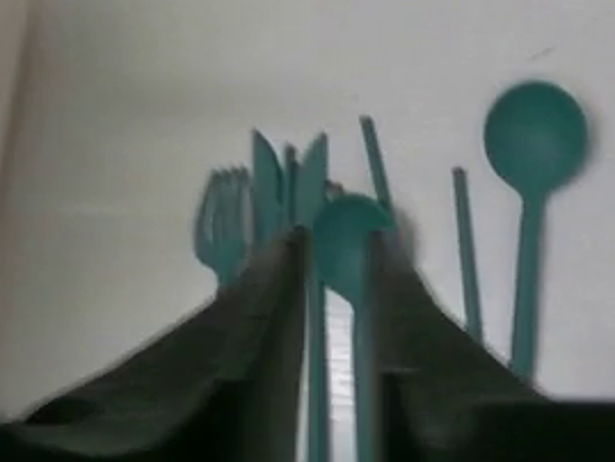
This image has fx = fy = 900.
The surface at (74,177) and the surface at (355,330): which of them is farther from the lens?
A: the surface at (74,177) B: the surface at (355,330)

A

Need depth of the surface at (540,220) from the camera.
A: 36 cm B: 17 cm

A

Which is farther away in this picture, the surface at (520,227) or the surface at (213,351)?
A: the surface at (213,351) B: the surface at (520,227)

B

Is distance camera to the surface at (188,136) smaller than 67 cm?
A: No B: Yes

B

Estimate, in the real 3D scene, the distance from the surface at (355,330) to the surface at (188,136).
A: 25 cm B: 12 cm

B

Depth of the surface at (414,65) from the viewer?
A: 78 cm B: 39 cm

B

